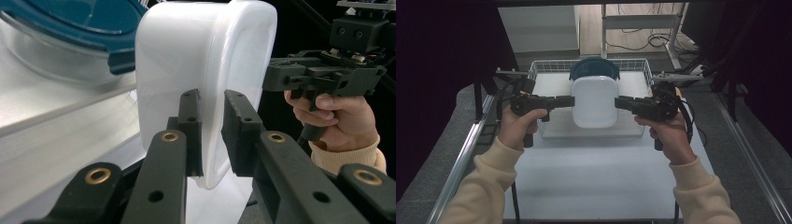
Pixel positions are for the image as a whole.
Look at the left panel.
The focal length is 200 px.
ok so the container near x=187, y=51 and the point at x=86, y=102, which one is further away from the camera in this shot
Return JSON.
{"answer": "point at x=86, y=102"}
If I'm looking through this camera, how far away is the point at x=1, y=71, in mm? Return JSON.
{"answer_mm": 186}
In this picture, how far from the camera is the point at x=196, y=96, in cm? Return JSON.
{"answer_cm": 10.4}
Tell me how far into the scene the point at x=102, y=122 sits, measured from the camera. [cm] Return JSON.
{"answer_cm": 41.7}
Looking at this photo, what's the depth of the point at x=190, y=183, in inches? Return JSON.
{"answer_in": 18.0}
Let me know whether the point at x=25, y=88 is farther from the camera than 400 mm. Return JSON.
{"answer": false}
